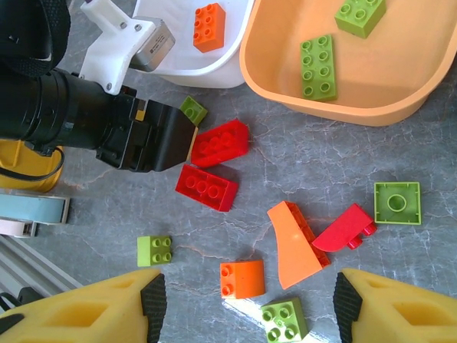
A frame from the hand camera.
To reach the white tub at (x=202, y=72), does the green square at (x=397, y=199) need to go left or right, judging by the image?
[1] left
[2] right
1
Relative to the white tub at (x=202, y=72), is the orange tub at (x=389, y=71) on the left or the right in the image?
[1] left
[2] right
2
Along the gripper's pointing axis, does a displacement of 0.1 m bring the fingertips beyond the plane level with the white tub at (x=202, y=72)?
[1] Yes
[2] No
2
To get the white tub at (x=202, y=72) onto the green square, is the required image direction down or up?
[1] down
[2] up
1
